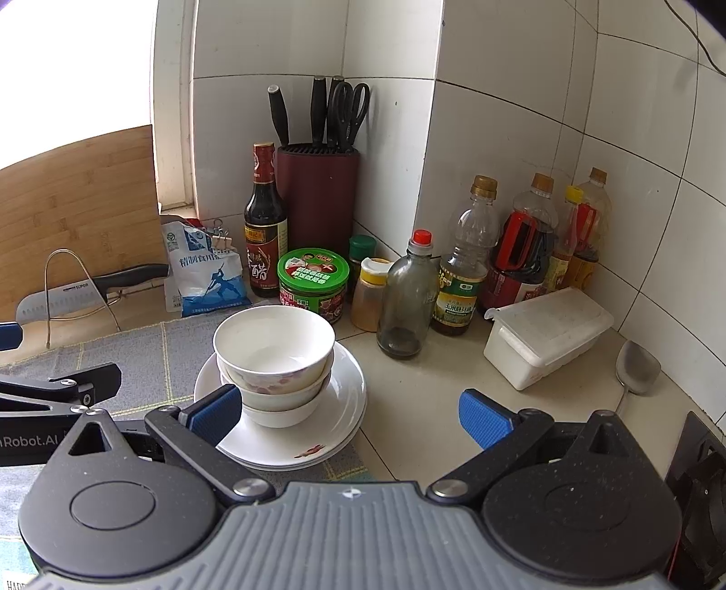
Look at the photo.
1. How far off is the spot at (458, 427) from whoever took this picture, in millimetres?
Its depth is about 369mm.
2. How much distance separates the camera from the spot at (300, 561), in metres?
Somewhere near 0.036m.
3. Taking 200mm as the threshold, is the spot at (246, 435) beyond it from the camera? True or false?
true
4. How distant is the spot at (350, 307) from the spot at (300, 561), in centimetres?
It's about 50.6cm.
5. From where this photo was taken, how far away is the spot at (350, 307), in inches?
Estimated at 21.3in.
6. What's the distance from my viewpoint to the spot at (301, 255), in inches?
Estimated at 19.7in.
